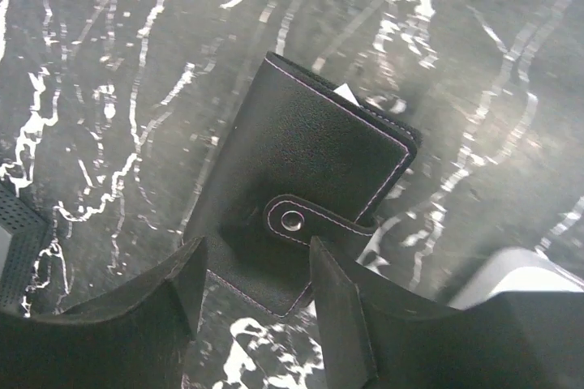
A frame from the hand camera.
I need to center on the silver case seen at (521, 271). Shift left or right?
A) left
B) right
B
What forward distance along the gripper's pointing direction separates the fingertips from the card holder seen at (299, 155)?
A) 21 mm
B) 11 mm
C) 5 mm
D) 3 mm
A
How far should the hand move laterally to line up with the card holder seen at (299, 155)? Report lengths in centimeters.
Right 1.7 cm
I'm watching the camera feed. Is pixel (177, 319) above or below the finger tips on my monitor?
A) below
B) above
A
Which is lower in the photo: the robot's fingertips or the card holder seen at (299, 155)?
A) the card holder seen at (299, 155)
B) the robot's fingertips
B
